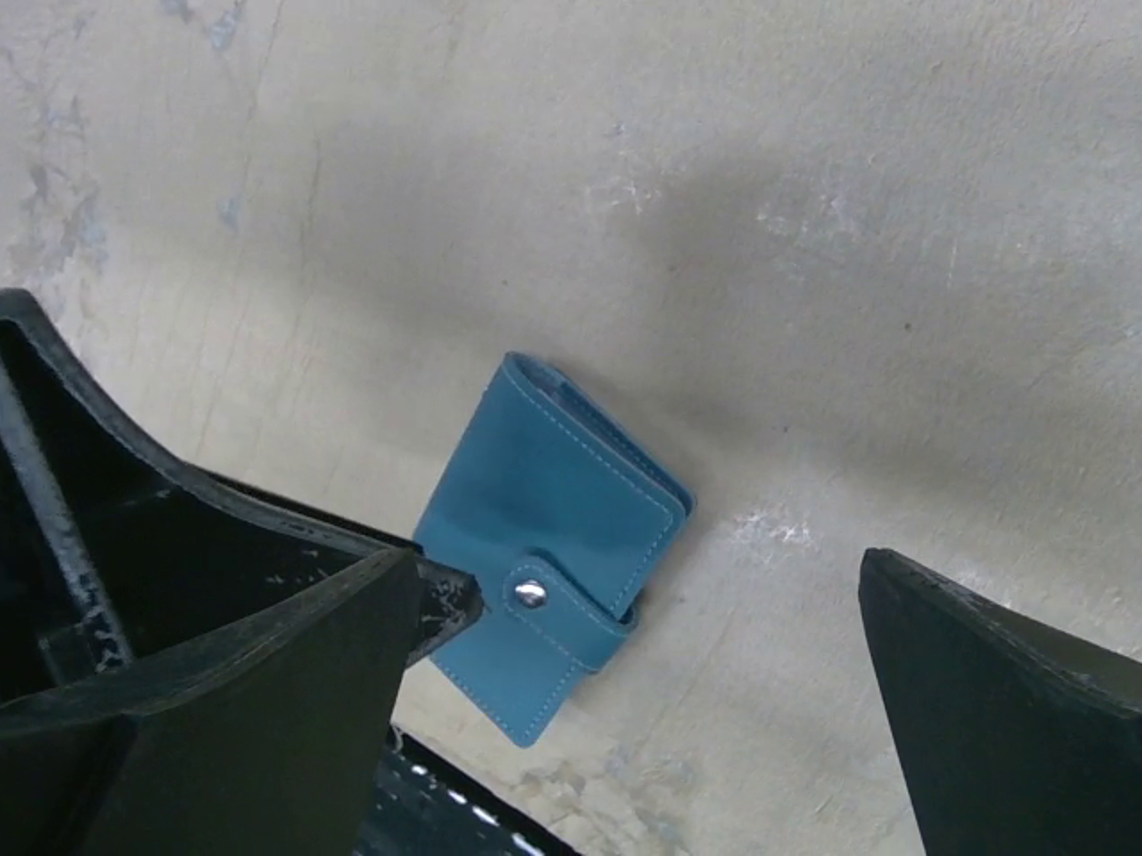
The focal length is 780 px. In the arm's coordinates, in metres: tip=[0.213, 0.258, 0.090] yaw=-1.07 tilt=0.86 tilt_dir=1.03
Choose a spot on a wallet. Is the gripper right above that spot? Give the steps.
Wallet: pixel (559, 512)
Going straight down, the gripper lands at: (782, 508)
Offset right in the picture ≈ -0.060 m
Offset up in the picture ≈ -0.004 m
Picture right, in the arm's axes = (cos(yaw), sin(yaw)) = (cos(-1.07), sin(-1.07)) = (0.480, -0.877)
Picture up, in the arm's axes = (-sin(yaw), cos(yaw)) = (0.877, 0.480)
Move = offset right · picture right + offset up · picture up = -0.060 · (0.480, -0.877) + (-0.004) · (0.877, 0.480) = (-0.032, 0.051) m
New position = tip + move = (0.213, 0.258) + (-0.032, 0.051) = (0.181, 0.309) m
Distance to move = √((-0.032)² + 0.051²) = 0.060 m
Lined up (within 0.02 m)? 0.060 ≥ 0.02, so no
